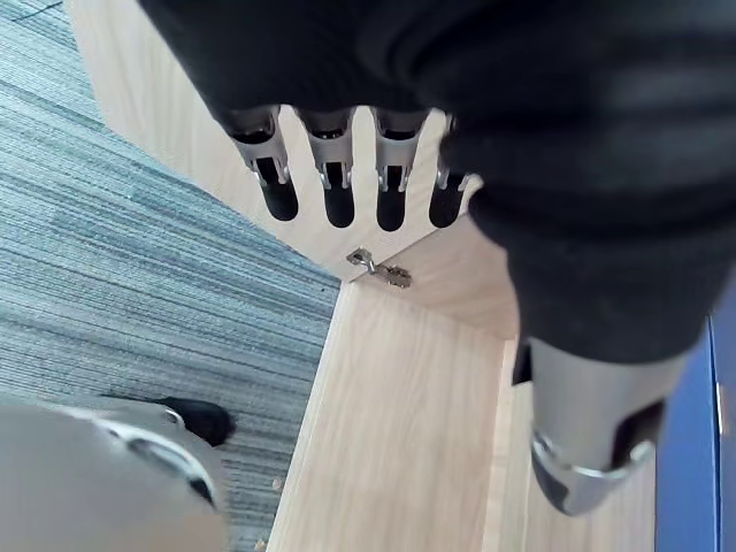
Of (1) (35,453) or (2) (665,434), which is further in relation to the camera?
(2) (665,434)

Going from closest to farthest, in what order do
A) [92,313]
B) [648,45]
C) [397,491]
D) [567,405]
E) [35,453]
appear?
[648,45]
[567,405]
[35,453]
[92,313]
[397,491]

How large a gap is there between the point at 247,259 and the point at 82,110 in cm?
33.3

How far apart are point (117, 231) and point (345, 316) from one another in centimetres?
36.8

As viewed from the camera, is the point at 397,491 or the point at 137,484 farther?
the point at 397,491

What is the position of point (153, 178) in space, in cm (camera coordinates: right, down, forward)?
(-36.1, -17.5, 56.4)

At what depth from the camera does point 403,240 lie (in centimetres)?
43.1

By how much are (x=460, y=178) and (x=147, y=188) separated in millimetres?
597

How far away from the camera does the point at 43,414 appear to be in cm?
18.6

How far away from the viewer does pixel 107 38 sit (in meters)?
0.341

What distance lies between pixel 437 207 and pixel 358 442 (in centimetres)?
49.1

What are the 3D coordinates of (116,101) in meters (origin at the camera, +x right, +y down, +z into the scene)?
(-0.323, -0.230, 0.432)

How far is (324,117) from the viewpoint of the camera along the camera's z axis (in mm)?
119

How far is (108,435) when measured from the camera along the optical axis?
19.9 cm

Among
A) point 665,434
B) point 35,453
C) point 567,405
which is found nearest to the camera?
point 567,405

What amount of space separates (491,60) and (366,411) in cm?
57.1

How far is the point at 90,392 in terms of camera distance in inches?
18.67

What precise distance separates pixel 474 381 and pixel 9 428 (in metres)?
0.627

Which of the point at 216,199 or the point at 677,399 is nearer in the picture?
the point at 677,399

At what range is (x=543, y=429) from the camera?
6.7cm

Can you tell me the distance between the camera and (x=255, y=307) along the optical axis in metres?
0.591

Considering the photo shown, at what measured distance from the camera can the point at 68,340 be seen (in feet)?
1.562

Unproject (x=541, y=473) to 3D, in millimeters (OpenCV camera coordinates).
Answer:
(35, 40, 75)
